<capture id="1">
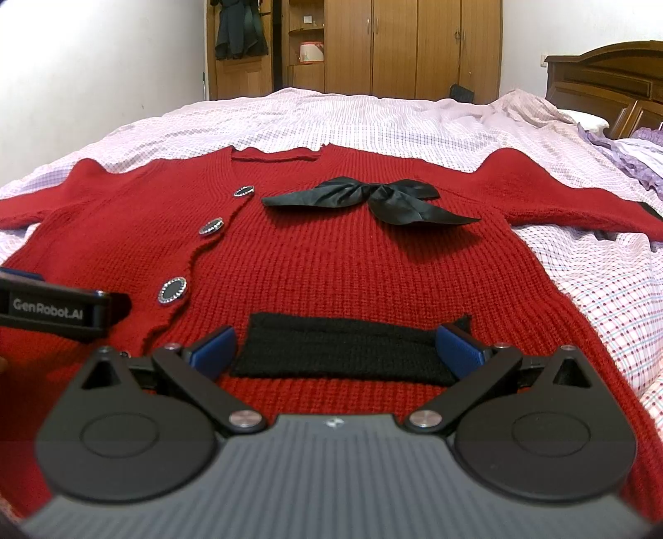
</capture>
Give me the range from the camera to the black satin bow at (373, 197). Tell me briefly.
0.8 feet.
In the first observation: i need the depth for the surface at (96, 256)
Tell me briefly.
Approximately 0.6 feet.
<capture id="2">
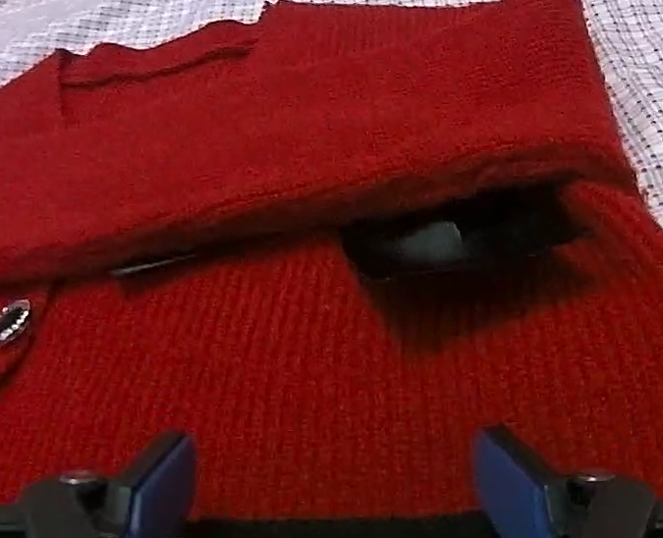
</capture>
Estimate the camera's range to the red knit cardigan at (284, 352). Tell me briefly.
It's about 0.7 feet away.
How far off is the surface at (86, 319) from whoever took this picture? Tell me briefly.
It's roughly 0.8 feet from the lens.
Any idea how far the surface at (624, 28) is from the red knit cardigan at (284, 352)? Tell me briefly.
0.8 feet
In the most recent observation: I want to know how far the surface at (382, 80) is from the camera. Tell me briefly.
It's about 1.0 feet away.
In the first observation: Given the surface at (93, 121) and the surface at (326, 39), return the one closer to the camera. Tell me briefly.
The surface at (93, 121) is the nearer one.
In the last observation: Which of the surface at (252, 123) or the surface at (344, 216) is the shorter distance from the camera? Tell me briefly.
It's the surface at (344, 216).
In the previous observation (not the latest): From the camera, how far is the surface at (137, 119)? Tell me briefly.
Around 6.6 feet.
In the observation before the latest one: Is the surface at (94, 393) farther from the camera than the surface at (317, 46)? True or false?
false
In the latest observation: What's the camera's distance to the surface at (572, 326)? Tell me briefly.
It's about 0.6 feet away.
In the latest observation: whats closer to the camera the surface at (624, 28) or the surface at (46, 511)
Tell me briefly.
The nearer one is the surface at (46, 511).
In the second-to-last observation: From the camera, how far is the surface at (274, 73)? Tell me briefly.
Looks like 9.3 feet.
